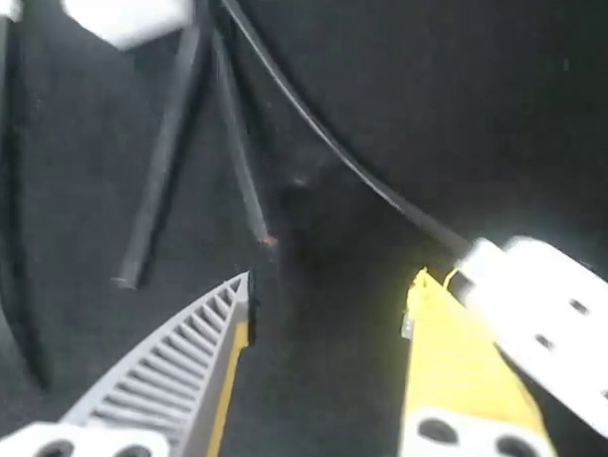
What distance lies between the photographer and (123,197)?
14.6cm

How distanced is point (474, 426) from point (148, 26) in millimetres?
133

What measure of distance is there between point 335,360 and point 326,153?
63mm

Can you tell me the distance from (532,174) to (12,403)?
0.186 meters

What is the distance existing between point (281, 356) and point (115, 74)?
0.104 meters

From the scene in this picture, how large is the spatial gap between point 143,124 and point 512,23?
0.371ft

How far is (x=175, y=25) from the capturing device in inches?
5.36

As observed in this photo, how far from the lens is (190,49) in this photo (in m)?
0.136

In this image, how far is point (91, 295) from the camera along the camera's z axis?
15.0cm

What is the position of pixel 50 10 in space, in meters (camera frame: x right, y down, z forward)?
(-0.083, -0.072, 0.147)

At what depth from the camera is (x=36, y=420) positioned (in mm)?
157

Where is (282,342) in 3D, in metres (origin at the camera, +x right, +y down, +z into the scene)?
(-0.007, 0.035, 0.142)

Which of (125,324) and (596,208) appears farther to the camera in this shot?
(125,324)

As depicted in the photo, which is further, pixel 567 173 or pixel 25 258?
pixel 25 258

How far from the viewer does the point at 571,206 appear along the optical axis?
128 mm

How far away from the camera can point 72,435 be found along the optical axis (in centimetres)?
7.1

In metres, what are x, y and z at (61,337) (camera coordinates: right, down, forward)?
(-0.082, 0.037, 0.153)

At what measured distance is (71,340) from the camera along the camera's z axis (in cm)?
15.2

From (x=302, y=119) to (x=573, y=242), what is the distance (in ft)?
0.279

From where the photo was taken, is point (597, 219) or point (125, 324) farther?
point (125, 324)

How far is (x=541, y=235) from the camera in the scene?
0.425ft
